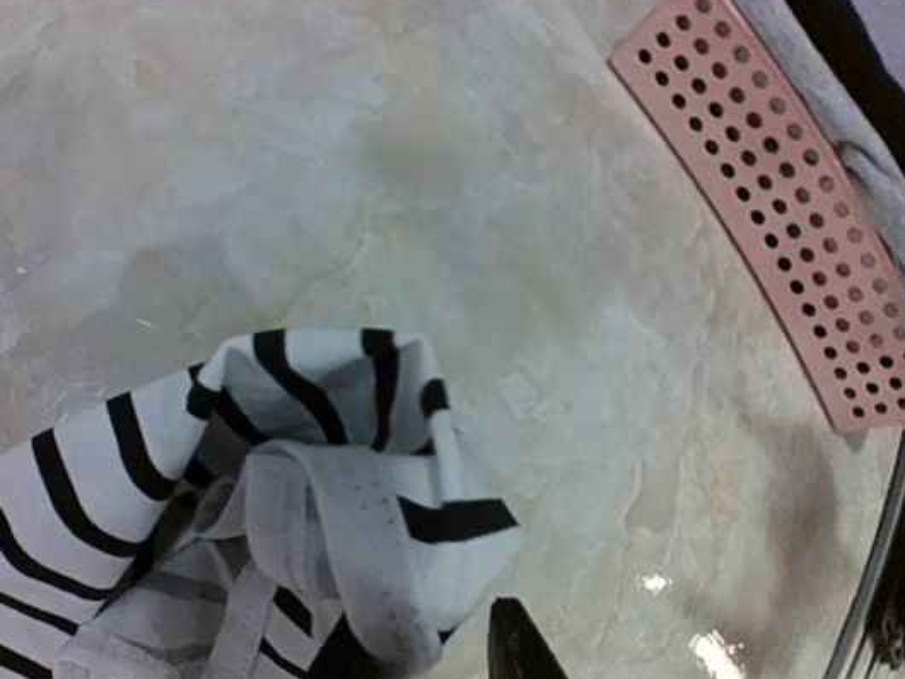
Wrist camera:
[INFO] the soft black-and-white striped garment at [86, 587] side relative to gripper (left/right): left
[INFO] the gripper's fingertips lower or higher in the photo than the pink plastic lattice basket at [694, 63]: lower
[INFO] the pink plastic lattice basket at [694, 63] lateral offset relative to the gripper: right 0.129 m
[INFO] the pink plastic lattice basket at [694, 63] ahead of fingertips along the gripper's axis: 0.220 m
